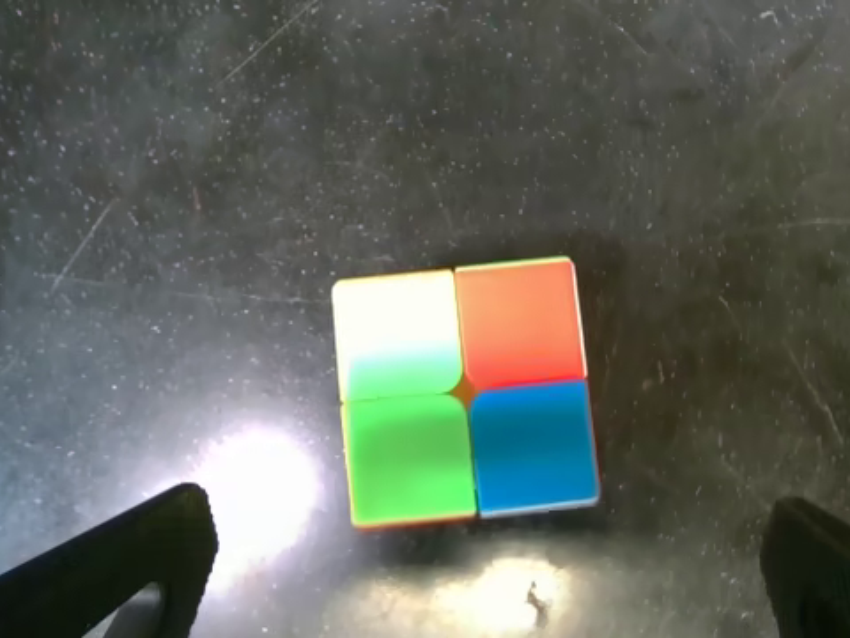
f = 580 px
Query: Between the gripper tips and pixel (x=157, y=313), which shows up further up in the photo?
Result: pixel (x=157, y=313)
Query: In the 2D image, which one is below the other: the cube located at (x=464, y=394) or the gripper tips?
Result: the gripper tips
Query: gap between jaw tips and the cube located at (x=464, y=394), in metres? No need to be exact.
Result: 0.03
